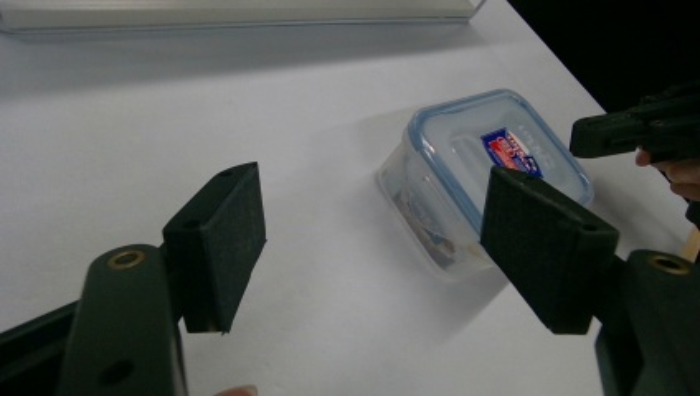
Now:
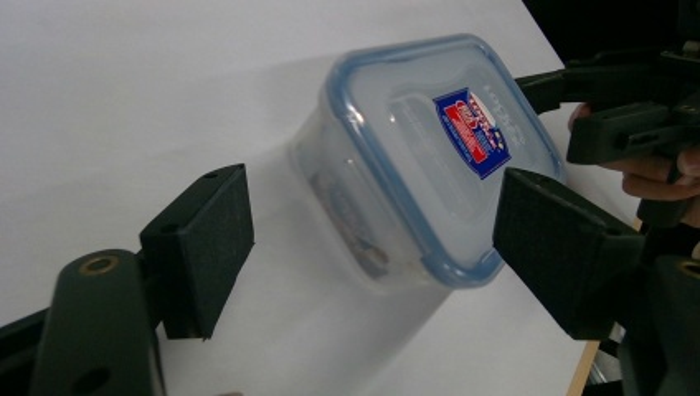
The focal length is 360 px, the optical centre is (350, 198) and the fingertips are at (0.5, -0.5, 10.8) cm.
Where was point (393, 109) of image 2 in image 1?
[453, 144]
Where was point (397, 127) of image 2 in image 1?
[457, 156]
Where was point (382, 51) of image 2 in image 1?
[443, 106]
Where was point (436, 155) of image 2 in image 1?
[485, 174]
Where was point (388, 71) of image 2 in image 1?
[448, 119]
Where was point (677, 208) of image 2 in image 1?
out of view
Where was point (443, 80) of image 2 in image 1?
[487, 123]
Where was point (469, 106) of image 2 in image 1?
[508, 140]
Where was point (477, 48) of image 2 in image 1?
[512, 98]
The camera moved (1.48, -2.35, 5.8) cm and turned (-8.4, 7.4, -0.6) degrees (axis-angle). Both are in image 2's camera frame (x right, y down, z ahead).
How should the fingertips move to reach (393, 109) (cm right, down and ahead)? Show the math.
Match in image 1: (453, 144)
Lens distortion: small
With the camera's turn undone = (453, 144) rotated by (8.4, -7.4, 0.6) degrees = (408, 92)
Parallax in y = 92 − 109 = -17 px
Pixels from centre = 92 − 198 = -106 px
Depth = (focal length × move down − pixels from centre × move ahead) ÷ parallax = (360 × (-2.35) − (-106) × 5.8) ÷ (-17) = (-846 − (-614.8)) ÷ (-17) = -231.2 ÷ (-17) = 13.6 cm
Right of the camera = (x − centre x) × depth ÷ focal length = (393 − 350) × 13.6 ÷ 360 = 1.6 cm
Down from the camera = (y − centre y) × depth ÷ focal length = (109 − 198) × 13.6 ÷ 360 = -3.4 cm
From the fingertips = (right, down, depth) − fingertips = (1.6, -3.4, 13.6) − (0.5, -0.5, 10.8) = (1.1, -2.9, 2.8) cm
Between the fingers? no
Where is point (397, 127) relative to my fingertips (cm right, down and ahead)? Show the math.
Match in image 1: (457, 156)
Lens distortion: small
With the camera's turn undone = (457, 156) rotated by (8.4, -7.4, 0.6) degrees = (411, 104)
Parallax in y = 104 − 127 = -23 px
Pixels from centre = 104 − 198 = -94 px
Depth = (focal length × move down − pixels from centre × move ahead) ÷ parallax = (360 × (-2.35) − (-94) × 5.8) ÷ (-23) = (-846 − (-545.2)) ÷ (-23) = -300.8 ÷ (-23) = 13.1 cm
Right of the camera = (x − centre x) × depth ÷ focal length = (397 − 350) × 13.1 ÷ 360 = 1.7 cm
Down from the camera = (y − centre y) × depth ÷ focal length = (127 − 198) × 13.1 ÷ 360 = -2.6 cm
From the fingertips = (right, down, depth) − fingertips = (1.7, -2.6, 13.1) − (0.5, -0.5, 10.8) = (1.2, -2.1, 2.3) cm
Between the fingers? no
